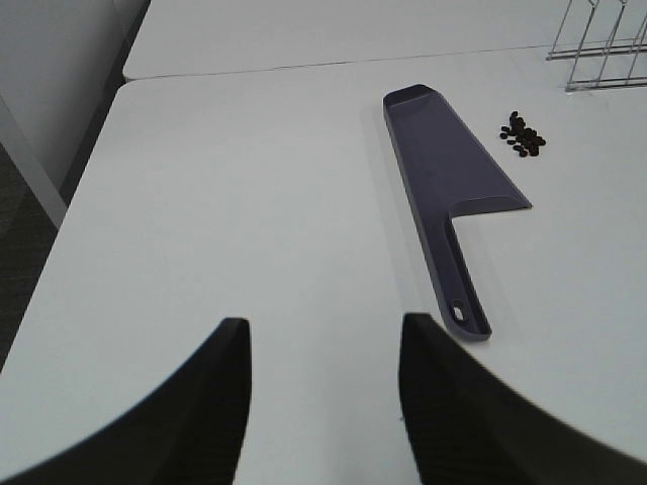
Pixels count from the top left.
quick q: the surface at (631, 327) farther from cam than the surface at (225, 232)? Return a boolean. False
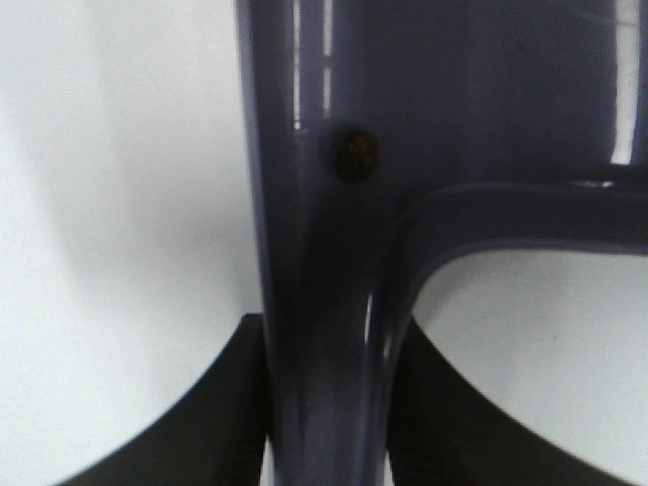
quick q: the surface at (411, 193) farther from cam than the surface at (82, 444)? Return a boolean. False
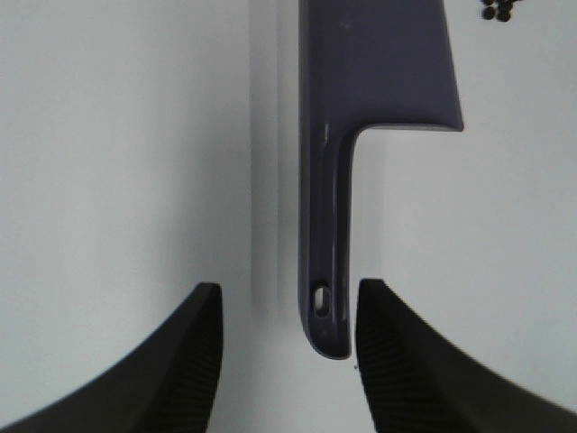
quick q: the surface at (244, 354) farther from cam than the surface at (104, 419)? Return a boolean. True
